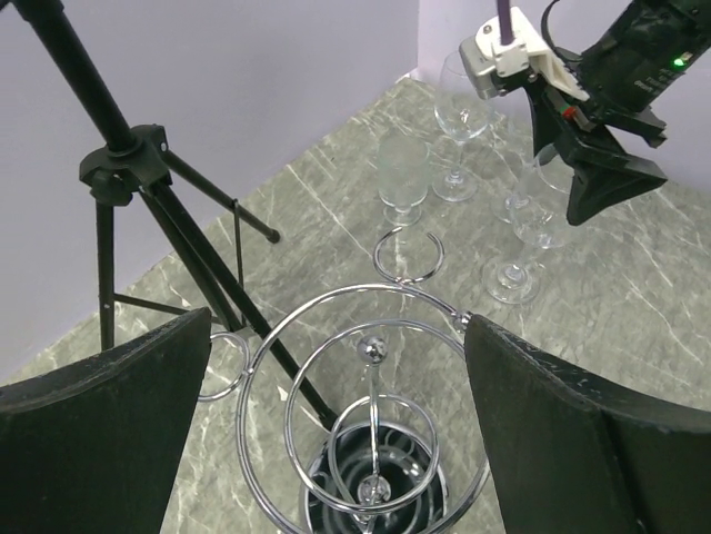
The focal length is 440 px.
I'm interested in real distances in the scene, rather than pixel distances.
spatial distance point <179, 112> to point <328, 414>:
16.1 in
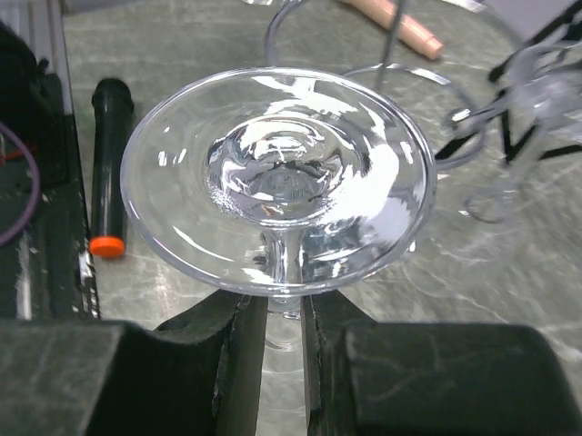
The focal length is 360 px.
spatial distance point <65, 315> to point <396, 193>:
15.1 in
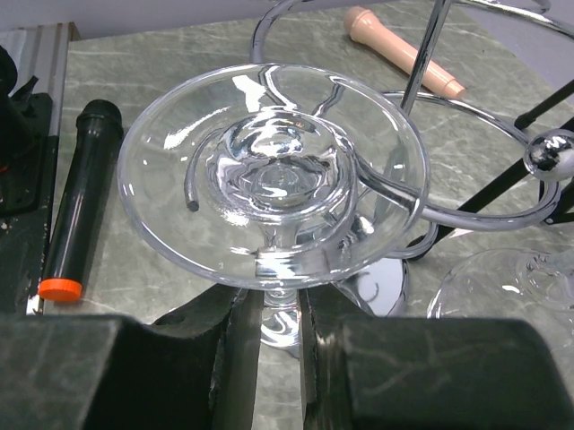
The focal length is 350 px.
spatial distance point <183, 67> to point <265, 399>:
18.6 in
